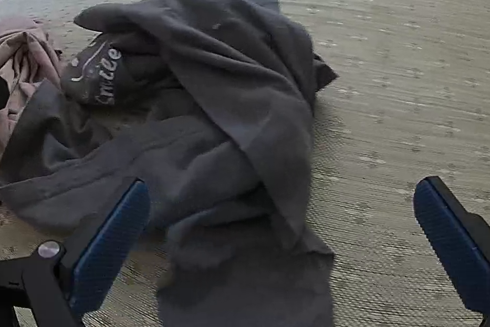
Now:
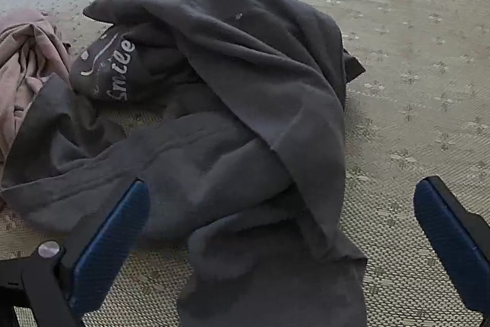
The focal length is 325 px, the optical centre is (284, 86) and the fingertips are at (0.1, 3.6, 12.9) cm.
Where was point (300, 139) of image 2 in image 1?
[269, 141]
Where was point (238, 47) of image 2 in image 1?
[213, 55]
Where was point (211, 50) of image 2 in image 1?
[190, 58]
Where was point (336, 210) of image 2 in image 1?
[303, 207]
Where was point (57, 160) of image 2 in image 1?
[48, 160]
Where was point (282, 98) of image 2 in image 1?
[253, 103]
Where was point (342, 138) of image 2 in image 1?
[310, 140]
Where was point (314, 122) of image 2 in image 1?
[282, 125]
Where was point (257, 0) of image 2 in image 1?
[233, 10]
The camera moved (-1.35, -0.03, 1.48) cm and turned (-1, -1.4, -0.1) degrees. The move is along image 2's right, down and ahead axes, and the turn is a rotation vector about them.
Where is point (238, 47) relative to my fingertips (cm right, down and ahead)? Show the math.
Same point in image 1: (213, 55)
Lens distortion: small
With the camera's turn undone = (213, 55) rotated by (1, 1.4, 0.1) degrees = (221, 49)
Shift in x = 221 - 238 = -17 px
Pixels from centre = 221 - 284 = -63 px
Depth = (focal length · move right - pixels from centre · move ahead) / shift = (325 · (-1.35) - (-63) · 1.48) / (-17) = (-438.75 - (-93.24)) / (-17) = -345.51 / (-17) = 20.3 cm
Right of the camera = (x - centre x) · depth / focal length = (238 - 284) · 20.3 / 325 = -2.9 cm
Down from the camera = (y - centre y) · depth / focal length = (47 - 86) · 20.3 / 325 = -2.4 cm
From the fingertips = (right, down, depth) - fingertips = (-2.9, -2.4, 20.3) - (0.1, 3.6, 12.9) = (-3.0, -6.0, 7.4) cm
Would the fingertips close on that exact spot? no
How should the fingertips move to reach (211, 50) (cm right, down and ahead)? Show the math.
Same point in image 1: (190, 58)
Lens distortion: too large to triangulate
Depth ≈ 21.7 cm
Right of the camera ≈ -5.0 cm
Down from the camera ≈ -2.5 cm
From the fingertips = (right, down, depth) - fingertips = (-5.0, -2.5, 21.7) - (0.1, 3.6, 12.9) = (-5.1, -6.1, 8.8) cm
Would the fingertips close on that exact spot? no
